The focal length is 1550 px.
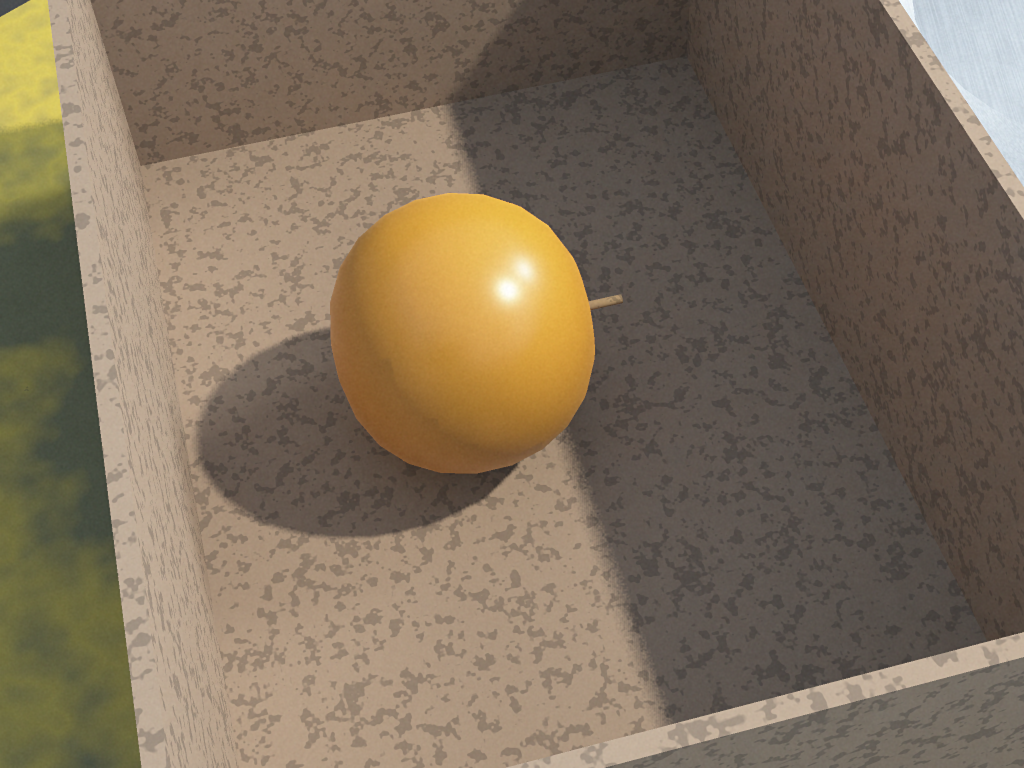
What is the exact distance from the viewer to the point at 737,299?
0.472 meters

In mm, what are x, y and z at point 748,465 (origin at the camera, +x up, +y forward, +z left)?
(-23, 434, -66)

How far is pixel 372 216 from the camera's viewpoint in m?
0.498

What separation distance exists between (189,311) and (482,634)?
0.478 ft

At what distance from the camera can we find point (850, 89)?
405mm

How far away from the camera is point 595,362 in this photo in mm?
458

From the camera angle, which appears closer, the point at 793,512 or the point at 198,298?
the point at 793,512

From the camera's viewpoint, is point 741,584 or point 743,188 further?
point 743,188

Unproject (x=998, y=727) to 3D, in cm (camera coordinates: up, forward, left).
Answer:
(-6.4, 28.8, -9.0)

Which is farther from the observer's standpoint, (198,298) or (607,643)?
(198,298)

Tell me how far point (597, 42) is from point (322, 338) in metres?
0.146

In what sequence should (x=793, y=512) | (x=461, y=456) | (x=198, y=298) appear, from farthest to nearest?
(x=198, y=298) > (x=793, y=512) > (x=461, y=456)

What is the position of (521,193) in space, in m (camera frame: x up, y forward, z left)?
(0.062, 0.502, -0.003)

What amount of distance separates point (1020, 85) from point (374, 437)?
0.265 meters

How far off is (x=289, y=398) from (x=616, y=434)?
0.096m

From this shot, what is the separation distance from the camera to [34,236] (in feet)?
1.646

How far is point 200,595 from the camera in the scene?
0.383 meters

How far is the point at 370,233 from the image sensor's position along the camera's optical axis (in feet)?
1.323

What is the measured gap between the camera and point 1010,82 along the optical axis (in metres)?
0.526

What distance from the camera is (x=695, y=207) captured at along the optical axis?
1.628ft

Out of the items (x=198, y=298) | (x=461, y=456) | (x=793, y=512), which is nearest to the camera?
(x=461, y=456)

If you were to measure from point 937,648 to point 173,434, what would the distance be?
20.6 centimetres

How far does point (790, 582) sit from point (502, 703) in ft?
0.274
